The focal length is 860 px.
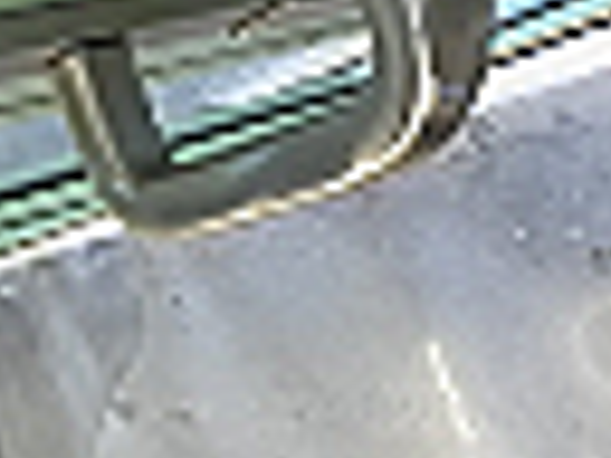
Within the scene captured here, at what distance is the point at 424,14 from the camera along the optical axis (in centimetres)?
16.4

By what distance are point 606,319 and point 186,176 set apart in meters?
1.259

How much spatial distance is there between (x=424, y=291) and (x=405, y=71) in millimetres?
1509

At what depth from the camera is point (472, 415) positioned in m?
1.664

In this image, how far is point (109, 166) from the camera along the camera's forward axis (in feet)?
0.799

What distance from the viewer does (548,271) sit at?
1427 mm

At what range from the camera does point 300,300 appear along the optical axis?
1.963m

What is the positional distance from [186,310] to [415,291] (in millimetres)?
883

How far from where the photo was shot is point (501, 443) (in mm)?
1630

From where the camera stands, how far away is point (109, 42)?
232 millimetres

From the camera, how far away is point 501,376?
5.177ft

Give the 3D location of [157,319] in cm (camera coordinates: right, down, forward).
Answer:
(-43.1, 26.2, 251.1)

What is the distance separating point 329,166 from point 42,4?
3.33 inches

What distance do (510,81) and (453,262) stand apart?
368 millimetres

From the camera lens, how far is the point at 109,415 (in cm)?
299.5

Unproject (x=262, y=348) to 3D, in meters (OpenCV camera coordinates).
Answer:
(-0.108, 0.291, 2.136)

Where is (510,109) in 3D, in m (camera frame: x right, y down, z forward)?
(0.326, -0.192, 1.383)
